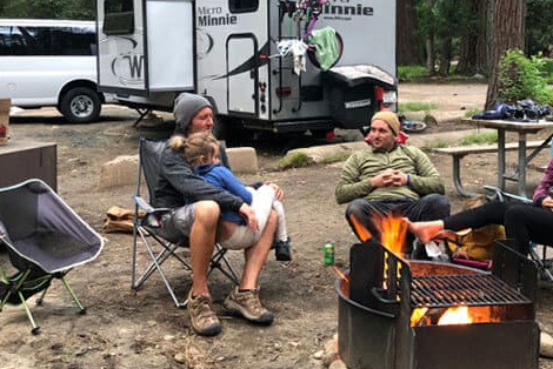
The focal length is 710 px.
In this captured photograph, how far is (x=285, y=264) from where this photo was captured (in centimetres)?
453

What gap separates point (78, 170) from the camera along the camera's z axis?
8.40 m

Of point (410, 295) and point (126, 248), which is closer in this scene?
point (410, 295)

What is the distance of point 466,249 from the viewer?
4.00m

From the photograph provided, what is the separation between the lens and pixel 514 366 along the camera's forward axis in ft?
8.69

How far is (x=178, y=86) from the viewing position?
963 centimetres

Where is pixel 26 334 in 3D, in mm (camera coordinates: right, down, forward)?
(-1160, 694, 3406)

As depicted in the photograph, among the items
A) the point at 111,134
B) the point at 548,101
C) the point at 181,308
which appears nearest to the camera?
the point at 181,308

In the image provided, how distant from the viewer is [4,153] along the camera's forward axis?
15.4 feet

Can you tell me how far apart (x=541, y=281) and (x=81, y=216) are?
367 cm

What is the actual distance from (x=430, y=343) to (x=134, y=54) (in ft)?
25.9

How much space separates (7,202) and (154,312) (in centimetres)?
99

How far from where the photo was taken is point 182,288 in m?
4.09

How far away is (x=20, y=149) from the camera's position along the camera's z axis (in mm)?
4859

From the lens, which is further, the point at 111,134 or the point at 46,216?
the point at 111,134

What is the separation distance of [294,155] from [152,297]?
4277 mm

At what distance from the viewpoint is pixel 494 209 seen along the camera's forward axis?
147 inches

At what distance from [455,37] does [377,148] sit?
15159 mm

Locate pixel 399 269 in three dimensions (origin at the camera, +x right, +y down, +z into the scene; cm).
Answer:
(46, 32, 267)

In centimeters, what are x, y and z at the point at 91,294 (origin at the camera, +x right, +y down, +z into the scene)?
(-101, 60, 399)

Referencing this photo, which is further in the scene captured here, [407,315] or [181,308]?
[181,308]

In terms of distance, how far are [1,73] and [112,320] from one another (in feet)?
28.8

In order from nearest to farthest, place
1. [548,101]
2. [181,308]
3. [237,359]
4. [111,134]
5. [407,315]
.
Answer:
1. [407,315]
2. [237,359]
3. [181,308]
4. [548,101]
5. [111,134]
